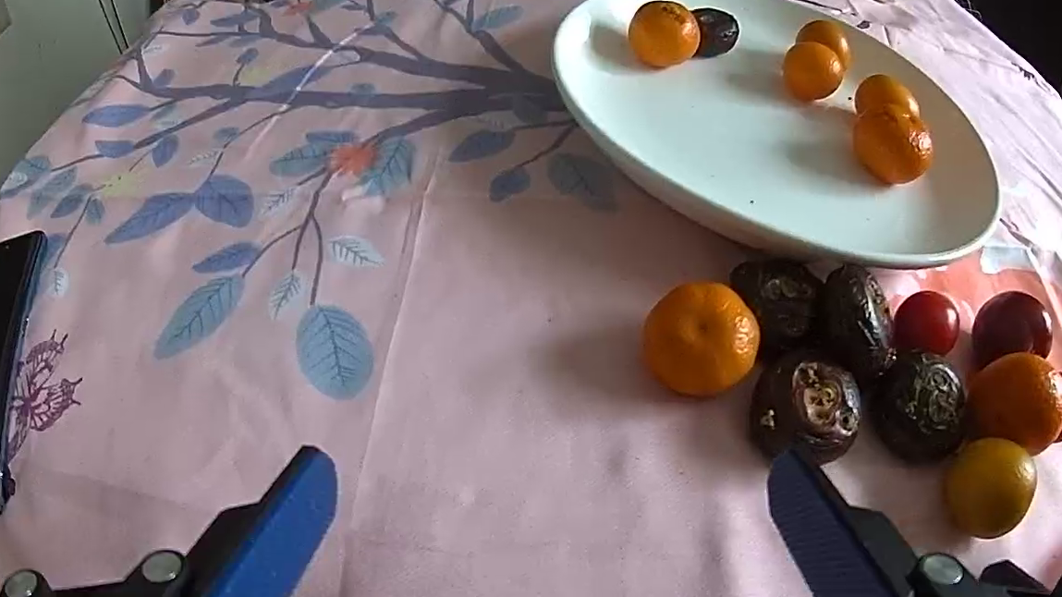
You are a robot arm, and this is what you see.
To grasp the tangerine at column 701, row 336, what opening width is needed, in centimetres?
~3.8 centimetres
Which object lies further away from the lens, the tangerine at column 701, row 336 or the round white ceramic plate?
the round white ceramic plate
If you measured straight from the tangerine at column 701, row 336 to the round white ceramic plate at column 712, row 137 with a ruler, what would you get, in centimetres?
~13.8 centimetres
